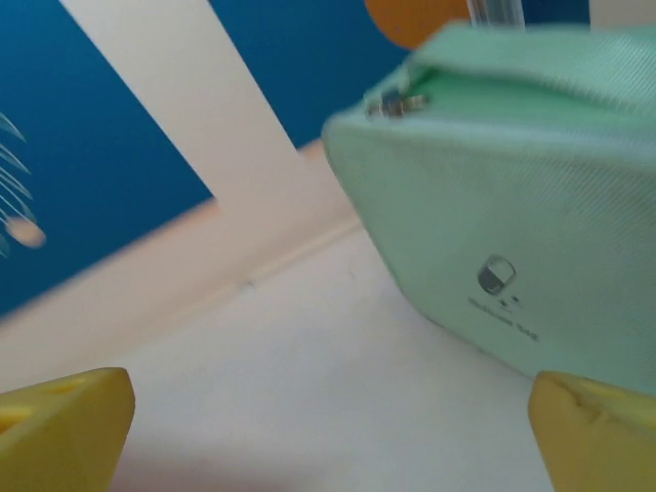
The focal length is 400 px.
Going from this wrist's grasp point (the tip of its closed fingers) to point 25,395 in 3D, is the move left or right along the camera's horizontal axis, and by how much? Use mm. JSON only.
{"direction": "left", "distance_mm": 59}

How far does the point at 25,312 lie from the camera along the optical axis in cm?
57.6

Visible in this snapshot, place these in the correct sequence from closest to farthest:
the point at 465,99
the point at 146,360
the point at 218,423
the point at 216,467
the point at 465,99 → the point at 216,467 → the point at 218,423 → the point at 146,360

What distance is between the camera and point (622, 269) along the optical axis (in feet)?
0.515

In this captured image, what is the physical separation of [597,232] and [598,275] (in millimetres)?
27

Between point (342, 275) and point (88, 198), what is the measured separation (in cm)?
33.5

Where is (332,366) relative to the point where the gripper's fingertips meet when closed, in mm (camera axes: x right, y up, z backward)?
(5, -90, -320)

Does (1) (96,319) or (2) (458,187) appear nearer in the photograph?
(2) (458,187)

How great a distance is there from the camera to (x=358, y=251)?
21.10 inches

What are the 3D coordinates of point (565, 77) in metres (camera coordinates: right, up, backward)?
(0.096, 0.068, -0.160)

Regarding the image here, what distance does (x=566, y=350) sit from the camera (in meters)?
0.236

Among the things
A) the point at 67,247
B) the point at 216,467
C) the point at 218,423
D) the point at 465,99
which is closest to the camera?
the point at 465,99

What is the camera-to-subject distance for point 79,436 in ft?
0.250

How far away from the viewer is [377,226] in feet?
1.054

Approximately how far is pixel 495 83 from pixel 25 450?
0.676ft

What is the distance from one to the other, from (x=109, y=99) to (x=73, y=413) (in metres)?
0.466

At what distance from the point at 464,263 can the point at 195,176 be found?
37.5 centimetres

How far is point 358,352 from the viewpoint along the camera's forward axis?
16.22 inches

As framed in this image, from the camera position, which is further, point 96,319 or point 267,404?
point 96,319

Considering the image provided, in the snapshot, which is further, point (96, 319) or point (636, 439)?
point (96, 319)

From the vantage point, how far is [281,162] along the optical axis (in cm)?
52.1

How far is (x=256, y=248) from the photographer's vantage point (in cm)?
58.4

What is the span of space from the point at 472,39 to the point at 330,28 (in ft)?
0.972

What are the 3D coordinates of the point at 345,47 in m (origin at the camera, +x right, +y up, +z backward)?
(0.023, 0.227, -0.458)

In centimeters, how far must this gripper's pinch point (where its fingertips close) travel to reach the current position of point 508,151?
12.1

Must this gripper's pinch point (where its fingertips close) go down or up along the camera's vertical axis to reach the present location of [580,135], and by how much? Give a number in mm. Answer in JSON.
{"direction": "up", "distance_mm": 72}

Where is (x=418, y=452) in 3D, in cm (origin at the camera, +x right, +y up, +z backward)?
(7.3, -16.2, -31.4)
